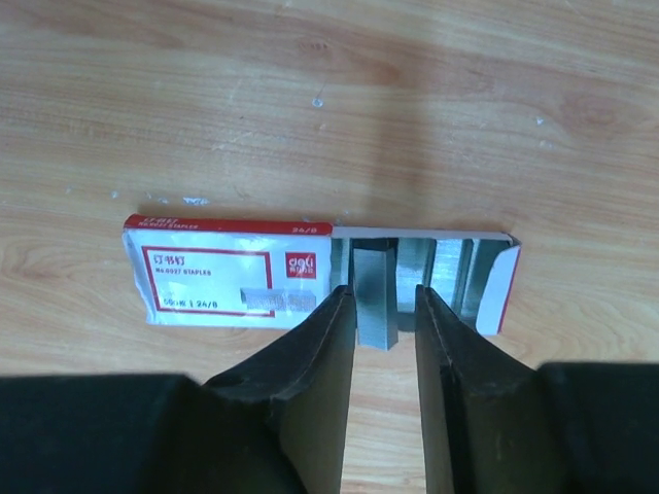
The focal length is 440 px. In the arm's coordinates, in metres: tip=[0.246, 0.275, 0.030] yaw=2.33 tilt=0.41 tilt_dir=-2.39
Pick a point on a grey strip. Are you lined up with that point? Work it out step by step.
Grey strip: pixel (375, 309)
Spot straight below the gripper: (367, 291)
Gap right in the picture ≈ 0.003 m
Gap up in the picture ≈ -0.007 m
Picture right, in the arm's axes = (cos(yaw), sin(yaw)) = (cos(2.33), sin(2.33)) = (-0.688, 0.725)
Picture up, in the arm's axes = (-sin(yaw), cos(yaw)) = (-0.725, -0.688)
Move = gap right × picture right + gap up × picture up = 0.003 × (-0.688, 0.725) + (-0.007) × (-0.725, -0.688) = (0.003, 0.007) m
New position = tip + move = (0.246, 0.275) + (0.003, 0.007) = (0.249, 0.282) m
Length of the move = √(0.003² + 0.007²) = 0.008 m
Lined up (within 0.02 m)? 0.008 < 0.02, so yes
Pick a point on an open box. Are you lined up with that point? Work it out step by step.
Open box: pixel (231, 273)
Spot straight below the gripper: (367, 291)
Gap right in the picture ≈ -0.045 m
Gap up in the picture ≈ 0.009 m
Picture right, in the arm's axes = (cos(yaw), sin(yaw)) = (cos(2.33), sin(2.33)) = (-0.688, 0.725)
Picture up, in the arm's axes = (-sin(yaw), cos(yaw)) = (-0.725, -0.688)
Move = gap right × picture right + gap up × picture up = -0.045 × (-0.688, 0.725) + 0.009 × (-0.725, -0.688) = (0.024, -0.039) m
New position = tip + move = (0.246, 0.275) + (0.024, -0.039) = (0.270, 0.236) m
Length of the move = √(0.024² + (-0.039)²) = 0.046 m
Lined up (within 0.02 m)? 0.046 ≥ 0.02, so no
